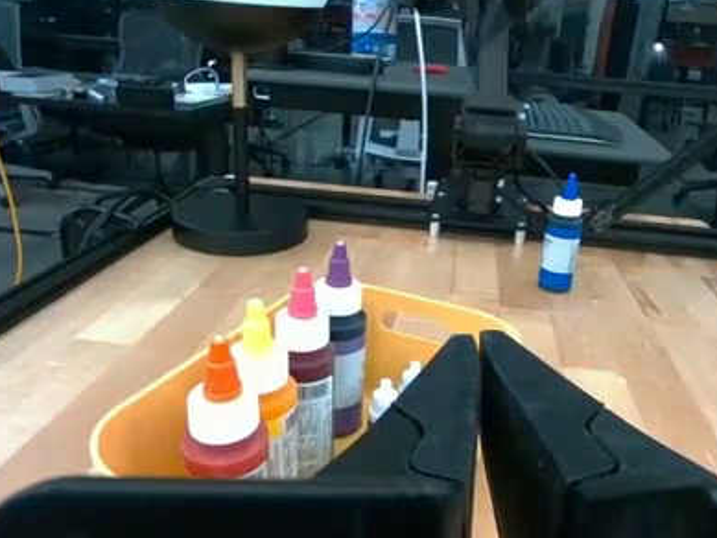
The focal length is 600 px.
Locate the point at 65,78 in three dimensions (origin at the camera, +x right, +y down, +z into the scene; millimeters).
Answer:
(-1077, -709, 2319)

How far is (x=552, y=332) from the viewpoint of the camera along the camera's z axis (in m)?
0.513

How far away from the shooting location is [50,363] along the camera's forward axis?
1.477ft

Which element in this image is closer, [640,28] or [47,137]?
[640,28]

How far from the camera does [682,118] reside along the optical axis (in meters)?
2.932

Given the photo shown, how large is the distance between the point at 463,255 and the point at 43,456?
45.8 cm

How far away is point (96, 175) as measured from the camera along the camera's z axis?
3.610m

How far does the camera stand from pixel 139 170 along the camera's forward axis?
11.697 feet

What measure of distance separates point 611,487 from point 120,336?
0.482 m

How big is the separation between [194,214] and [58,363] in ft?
0.932

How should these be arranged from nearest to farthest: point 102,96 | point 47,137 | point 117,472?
1. point 117,472
2. point 102,96
3. point 47,137

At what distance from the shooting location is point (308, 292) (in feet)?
0.994

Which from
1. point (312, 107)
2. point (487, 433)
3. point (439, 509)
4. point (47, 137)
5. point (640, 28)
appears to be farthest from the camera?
point (47, 137)

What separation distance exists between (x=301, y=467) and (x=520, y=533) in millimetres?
254

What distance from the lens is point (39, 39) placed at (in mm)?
3433

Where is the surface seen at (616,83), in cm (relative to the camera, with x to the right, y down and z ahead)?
(134.3, -96.5, 295.2)

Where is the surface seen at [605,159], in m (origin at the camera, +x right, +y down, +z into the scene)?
(0.424, -0.188, 0.979)

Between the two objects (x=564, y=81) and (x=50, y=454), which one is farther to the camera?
(x=564, y=81)

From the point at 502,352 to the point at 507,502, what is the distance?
0.023m

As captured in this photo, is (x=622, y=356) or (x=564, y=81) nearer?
(x=622, y=356)

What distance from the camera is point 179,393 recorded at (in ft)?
0.949

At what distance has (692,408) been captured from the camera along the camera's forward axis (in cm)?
40.9

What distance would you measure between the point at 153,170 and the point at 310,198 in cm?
294.9
